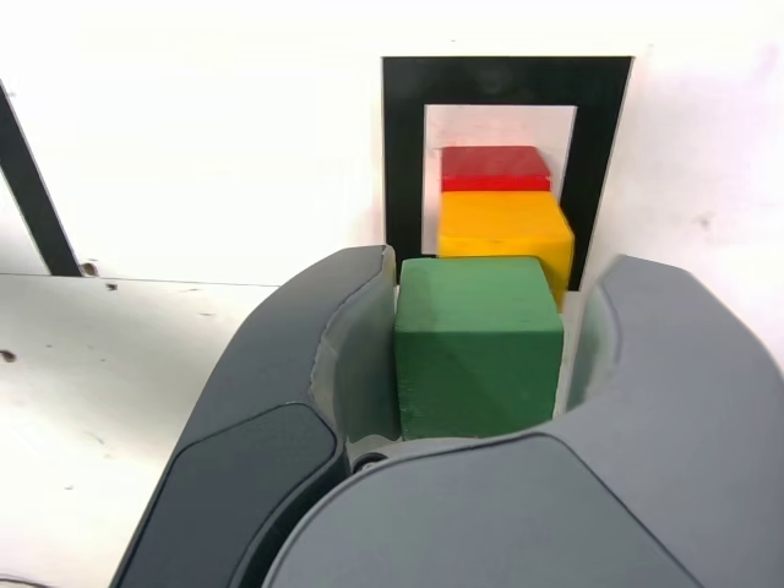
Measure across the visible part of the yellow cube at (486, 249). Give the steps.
Actual size: about 3.9 cm
Endpoints: (439, 249), (572, 249)
Size in pixels = 572 - 439 = 133 px
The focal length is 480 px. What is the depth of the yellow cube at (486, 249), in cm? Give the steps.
Depth = focal length * actual size / size in pixels = 480 * 3.9 / 133 = 14.1 cm
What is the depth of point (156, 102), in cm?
20.9
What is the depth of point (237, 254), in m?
0.25
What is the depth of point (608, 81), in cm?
18.8
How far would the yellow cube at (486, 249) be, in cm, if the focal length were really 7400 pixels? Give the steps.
Depth = focal length * actual size / size in pixels = 7400 * 3.9 / 133 = 217.0 cm
